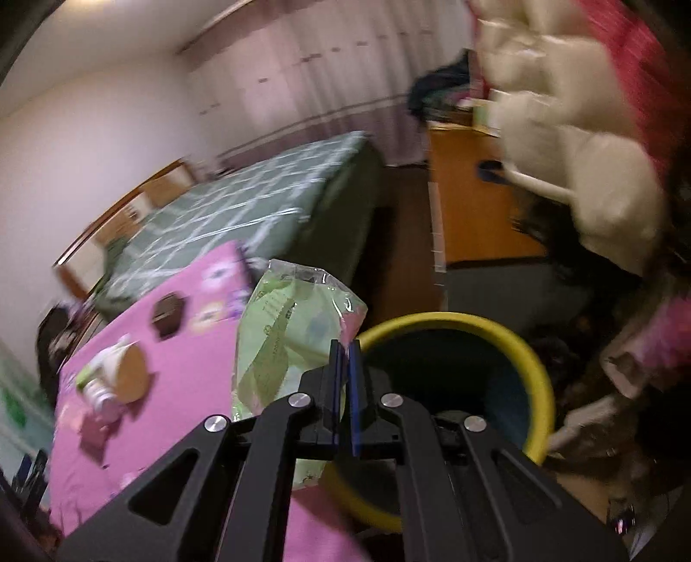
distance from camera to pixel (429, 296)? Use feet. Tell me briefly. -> About 4.2 ft from the camera.
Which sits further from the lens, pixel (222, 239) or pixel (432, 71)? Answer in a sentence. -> Pixel (432, 71) sits farther back.
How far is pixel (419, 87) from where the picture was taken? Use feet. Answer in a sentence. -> It's roughly 5.2 ft from the lens.
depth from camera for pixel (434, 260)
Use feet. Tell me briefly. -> Approximately 4.8 ft.
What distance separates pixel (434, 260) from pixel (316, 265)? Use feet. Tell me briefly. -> Straight line: 2.7 ft.
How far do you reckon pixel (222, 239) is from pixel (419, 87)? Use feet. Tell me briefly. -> 5.9 ft
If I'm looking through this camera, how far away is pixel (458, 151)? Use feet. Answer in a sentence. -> The camera is 3.3 ft from pixel (458, 151).
